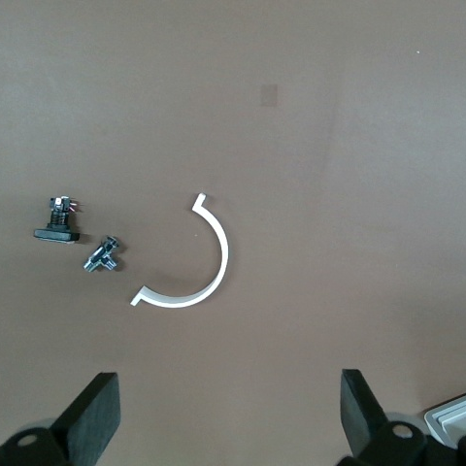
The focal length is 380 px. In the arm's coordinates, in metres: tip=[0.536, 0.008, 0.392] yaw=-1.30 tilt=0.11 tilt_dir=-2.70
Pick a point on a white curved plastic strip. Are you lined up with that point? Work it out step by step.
White curved plastic strip: pixel (148, 295)
Where the gripper would land: (243, 225)
Error right in the image ≈ -0.144 m
Error up in the image ≈ -0.099 m
Image right, in the arm's axes = (cos(yaw), sin(yaw)) = (cos(-1.30), sin(-1.30)) = (0.267, -0.964)
Image up, in the arm's axes = (-sin(yaw), cos(yaw)) = (0.964, 0.267)
Move = error right × image right + error up × image up = -0.144 × (0.267, -0.964) + (-0.099) × (0.964, 0.267) = (-0.134, 0.112) m
New position = tip + move = (0.536, 0.008) + (-0.134, 0.112) = (0.402, 0.120) m
Length of the move = √((-0.134)² + 0.112²) = 0.175 m
Lined up (within 0.02 m)? 0.175 ≥ 0.02, so no
